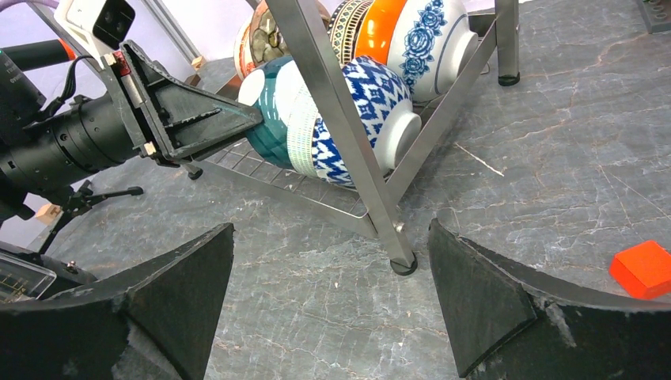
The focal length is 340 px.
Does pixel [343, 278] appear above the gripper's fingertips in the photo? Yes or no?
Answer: No.
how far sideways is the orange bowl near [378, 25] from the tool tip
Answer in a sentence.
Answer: The off-center distance of the orange bowl near [378, 25] from the gripper centerline is 4.2 cm to the right.
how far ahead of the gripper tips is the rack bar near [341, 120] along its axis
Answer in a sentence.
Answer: The approach-axis offset between the TCP and the rack bar near [341, 120] is 7.1 cm.
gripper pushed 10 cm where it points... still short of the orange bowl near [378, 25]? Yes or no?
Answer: Yes
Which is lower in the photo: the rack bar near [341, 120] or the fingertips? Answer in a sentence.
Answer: The fingertips are lower in the photo.
